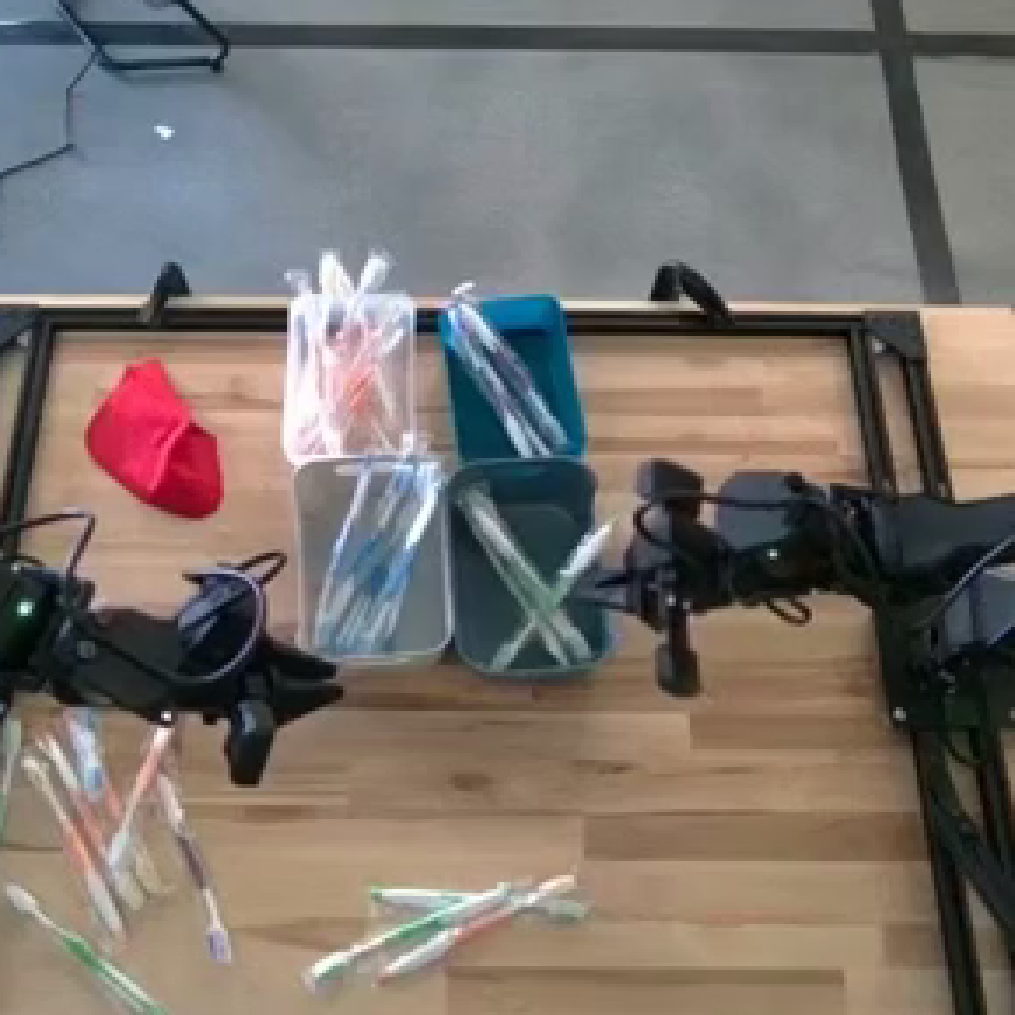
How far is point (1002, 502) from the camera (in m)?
0.765
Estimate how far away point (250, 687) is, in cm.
79.5
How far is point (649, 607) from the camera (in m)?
0.877
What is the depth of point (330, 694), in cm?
85.6
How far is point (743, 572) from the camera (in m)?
0.840
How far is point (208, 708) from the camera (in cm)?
81.6
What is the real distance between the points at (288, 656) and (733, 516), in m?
0.351
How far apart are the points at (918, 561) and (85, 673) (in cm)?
56.7
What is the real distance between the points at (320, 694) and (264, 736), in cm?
9.9
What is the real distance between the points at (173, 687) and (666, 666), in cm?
36.3
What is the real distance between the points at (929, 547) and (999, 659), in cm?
20.9
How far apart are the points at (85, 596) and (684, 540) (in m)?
0.430
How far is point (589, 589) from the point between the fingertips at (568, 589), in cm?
2.4
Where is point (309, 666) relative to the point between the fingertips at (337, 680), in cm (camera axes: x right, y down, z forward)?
-2.2, -1.1, 0.0
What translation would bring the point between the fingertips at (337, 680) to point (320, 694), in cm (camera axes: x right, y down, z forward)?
-1.1, 0.6, -2.6
